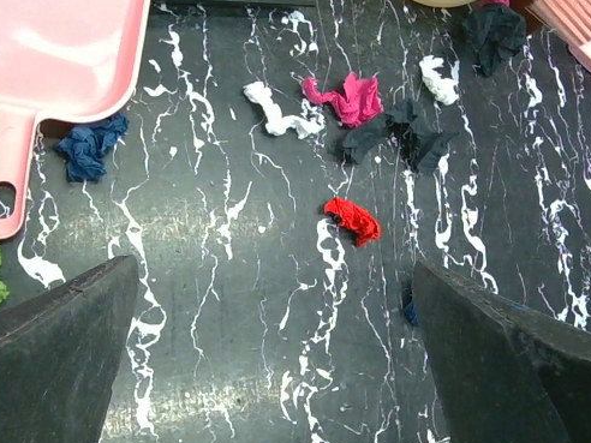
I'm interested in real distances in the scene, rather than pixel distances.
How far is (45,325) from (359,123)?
372mm

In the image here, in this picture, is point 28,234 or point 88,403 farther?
point 28,234

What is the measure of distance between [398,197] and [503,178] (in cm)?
15.0

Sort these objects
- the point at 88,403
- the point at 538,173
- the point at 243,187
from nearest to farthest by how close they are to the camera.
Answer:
the point at 88,403 → the point at 243,187 → the point at 538,173

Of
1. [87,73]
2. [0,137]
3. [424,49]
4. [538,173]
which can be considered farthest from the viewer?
[538,173]

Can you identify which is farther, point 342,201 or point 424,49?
point 424,49

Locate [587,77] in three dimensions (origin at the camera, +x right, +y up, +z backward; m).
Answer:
(0.383, 0.189, -0.618)

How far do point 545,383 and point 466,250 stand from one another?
0.41m

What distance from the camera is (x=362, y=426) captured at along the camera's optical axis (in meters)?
0.39

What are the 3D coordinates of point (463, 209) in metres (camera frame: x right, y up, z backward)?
(0.168, 0.012, -0.477)

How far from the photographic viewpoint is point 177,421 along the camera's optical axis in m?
0.32

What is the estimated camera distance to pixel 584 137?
594 millimetres

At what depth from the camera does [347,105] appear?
41.0cm

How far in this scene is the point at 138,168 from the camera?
33.6 centimetres

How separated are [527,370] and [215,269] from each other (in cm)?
28.6

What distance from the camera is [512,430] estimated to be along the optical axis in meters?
0.09

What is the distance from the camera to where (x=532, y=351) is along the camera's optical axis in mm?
82

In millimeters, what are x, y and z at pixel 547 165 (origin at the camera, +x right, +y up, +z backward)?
(292, 66, -551)

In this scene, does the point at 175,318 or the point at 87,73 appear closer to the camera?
the point at 87,73

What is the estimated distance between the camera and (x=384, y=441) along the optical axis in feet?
1.30

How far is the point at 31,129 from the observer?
0.929ft

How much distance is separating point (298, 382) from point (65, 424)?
0.28 meters

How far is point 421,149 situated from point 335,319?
0.18m
